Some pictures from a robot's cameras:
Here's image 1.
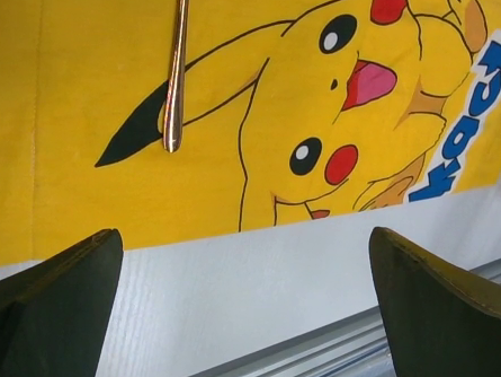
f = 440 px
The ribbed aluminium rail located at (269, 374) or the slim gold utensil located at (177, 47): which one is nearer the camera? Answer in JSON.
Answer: {"result": "slim gold utensil"}
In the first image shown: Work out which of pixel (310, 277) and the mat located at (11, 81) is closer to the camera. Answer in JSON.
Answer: {"result": "mat located at (11, 81)"}
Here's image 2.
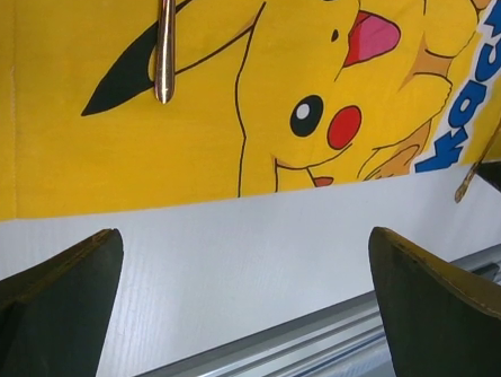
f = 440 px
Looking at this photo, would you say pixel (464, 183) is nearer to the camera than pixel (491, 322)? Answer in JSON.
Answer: {"result": false}
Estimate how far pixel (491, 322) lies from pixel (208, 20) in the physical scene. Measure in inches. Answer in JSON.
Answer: {"result_in": 7.7}
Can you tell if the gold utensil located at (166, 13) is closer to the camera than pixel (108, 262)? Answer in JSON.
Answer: {"result": false}
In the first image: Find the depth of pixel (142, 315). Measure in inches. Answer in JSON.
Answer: {"result_in": 12.1}
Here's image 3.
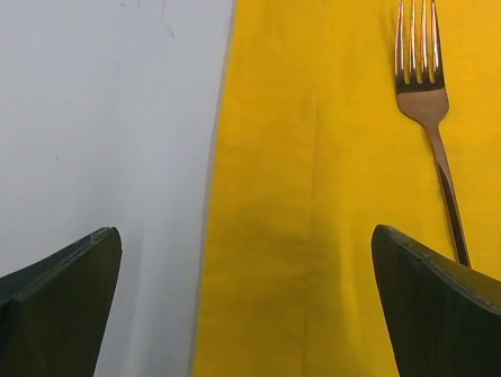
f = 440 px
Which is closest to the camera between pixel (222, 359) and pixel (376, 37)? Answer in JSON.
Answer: {"result": "pixel (222, 359)"}
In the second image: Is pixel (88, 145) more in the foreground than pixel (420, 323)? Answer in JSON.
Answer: {"result": false}
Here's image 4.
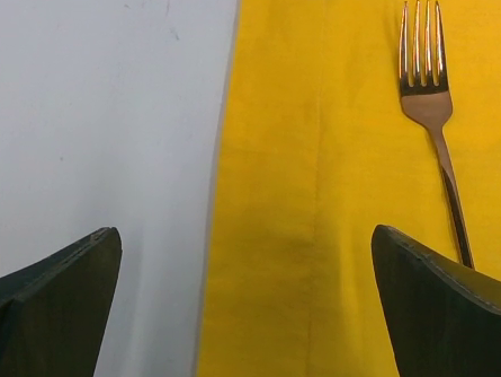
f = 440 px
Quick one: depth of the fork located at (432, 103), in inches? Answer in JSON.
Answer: {"result_in": 8.2}
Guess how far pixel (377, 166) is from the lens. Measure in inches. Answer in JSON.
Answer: {"result_in": 7.8}
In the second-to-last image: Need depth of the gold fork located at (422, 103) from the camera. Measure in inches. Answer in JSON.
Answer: {"result_in": 8.2}
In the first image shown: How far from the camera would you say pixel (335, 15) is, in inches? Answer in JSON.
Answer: {"result_in": 10.5}
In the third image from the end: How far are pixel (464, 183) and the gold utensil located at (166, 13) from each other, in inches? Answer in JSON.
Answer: {"result_in": 16.2}
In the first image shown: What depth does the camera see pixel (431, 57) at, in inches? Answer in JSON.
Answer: {"result_in": 13.3}
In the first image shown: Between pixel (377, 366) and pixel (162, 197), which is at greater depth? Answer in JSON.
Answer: {"result": "pixel (377, 366)"}
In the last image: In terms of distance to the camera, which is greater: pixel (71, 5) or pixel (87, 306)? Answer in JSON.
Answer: {"result": "pixel (71, 5)"}
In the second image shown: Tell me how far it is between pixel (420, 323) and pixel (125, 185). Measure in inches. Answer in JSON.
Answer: {"result_in": 7.1}
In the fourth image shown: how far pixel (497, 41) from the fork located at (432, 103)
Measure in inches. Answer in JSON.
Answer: {"result_in": 2.1}
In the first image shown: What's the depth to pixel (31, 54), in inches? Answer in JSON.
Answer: {"result_in": 7.2}
